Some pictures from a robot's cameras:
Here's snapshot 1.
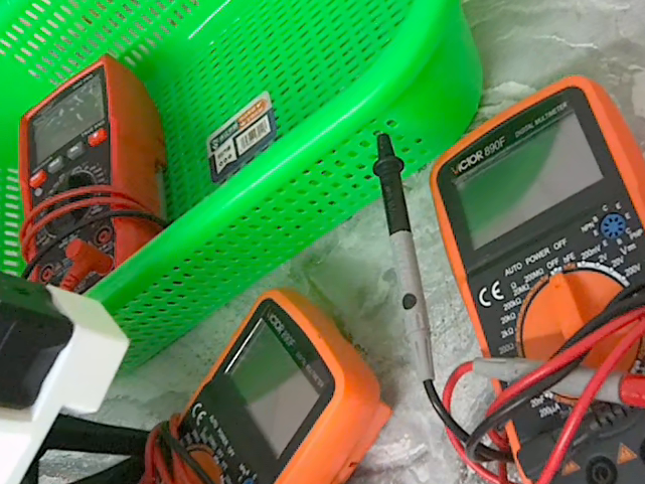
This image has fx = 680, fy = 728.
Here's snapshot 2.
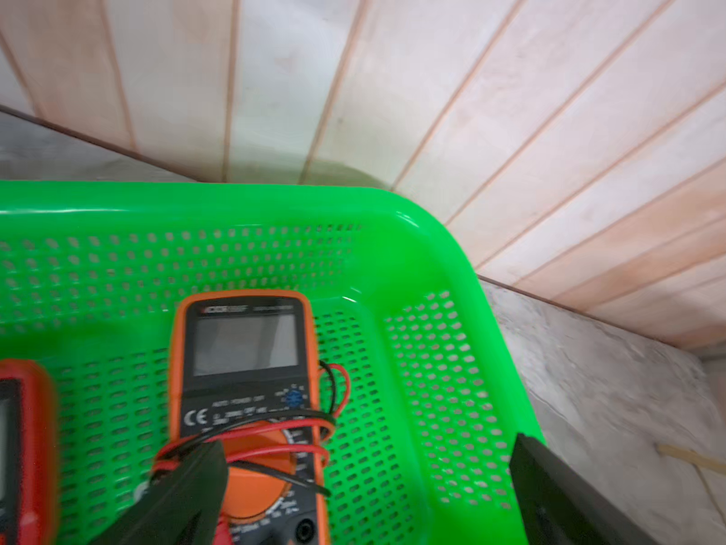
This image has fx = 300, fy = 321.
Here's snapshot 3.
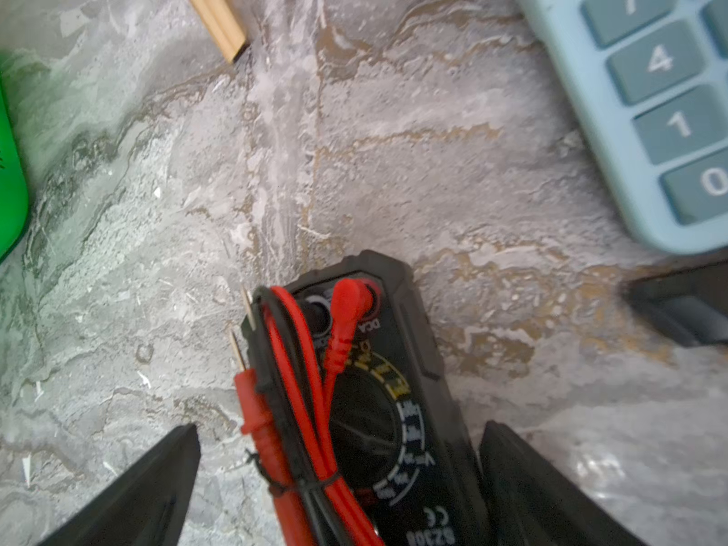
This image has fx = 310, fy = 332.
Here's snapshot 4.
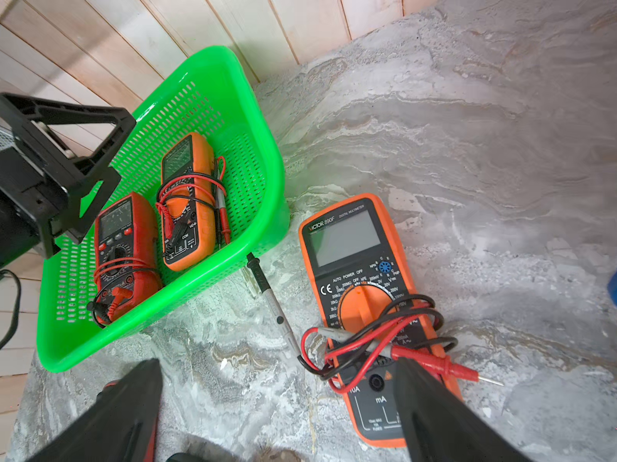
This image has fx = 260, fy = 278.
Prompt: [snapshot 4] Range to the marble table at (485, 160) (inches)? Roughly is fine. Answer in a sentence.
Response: The depth is 10 in.

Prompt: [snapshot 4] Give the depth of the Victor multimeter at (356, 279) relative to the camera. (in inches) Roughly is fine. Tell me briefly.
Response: 9 in or so.

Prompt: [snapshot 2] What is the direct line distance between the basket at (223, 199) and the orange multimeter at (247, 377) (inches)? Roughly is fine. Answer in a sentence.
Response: My estimate is 4 in.

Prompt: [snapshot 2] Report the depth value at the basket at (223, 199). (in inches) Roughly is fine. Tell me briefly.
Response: Roughly 6 in from the viewpoint.

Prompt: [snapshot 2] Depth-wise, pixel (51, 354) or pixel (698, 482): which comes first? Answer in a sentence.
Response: That's pixel (51, 354).

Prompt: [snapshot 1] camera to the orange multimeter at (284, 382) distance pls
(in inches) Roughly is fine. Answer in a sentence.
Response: I'd estimate 11 in.

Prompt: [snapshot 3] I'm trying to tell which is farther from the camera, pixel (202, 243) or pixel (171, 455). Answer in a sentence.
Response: Pixel (202, 243) is the farther one.

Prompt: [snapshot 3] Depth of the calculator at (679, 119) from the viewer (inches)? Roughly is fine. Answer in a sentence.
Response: The camera is 4 in from the calculator at (679, 119).

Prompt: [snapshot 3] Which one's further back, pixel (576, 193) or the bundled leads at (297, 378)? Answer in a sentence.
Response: I think pixel (576, 193).

